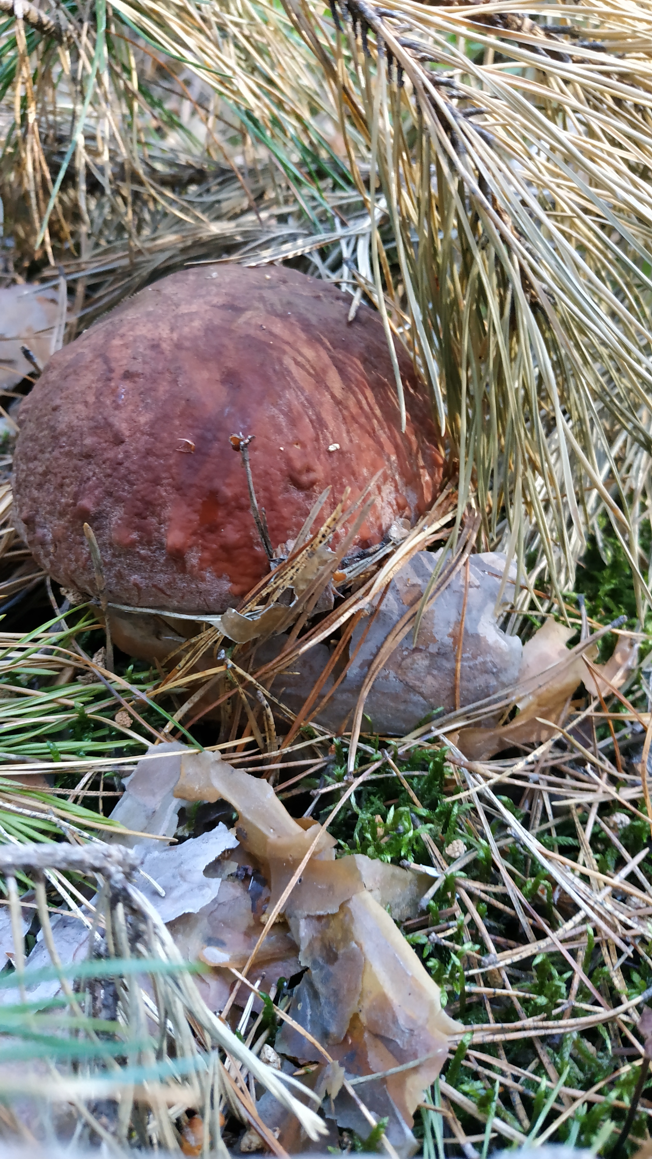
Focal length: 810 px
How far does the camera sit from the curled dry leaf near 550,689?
Roughly 237 mm.

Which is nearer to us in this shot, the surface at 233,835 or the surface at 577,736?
The surface at 233,835 is the nearer one.

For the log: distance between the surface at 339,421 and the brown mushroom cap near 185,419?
approx 41 mm

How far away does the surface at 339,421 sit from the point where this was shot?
About 218 mm.

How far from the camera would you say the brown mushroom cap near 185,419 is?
The camera is 207 mm from the brown mushroom cap near 185,419.

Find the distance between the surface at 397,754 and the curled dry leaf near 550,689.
Looks like 50 mm.

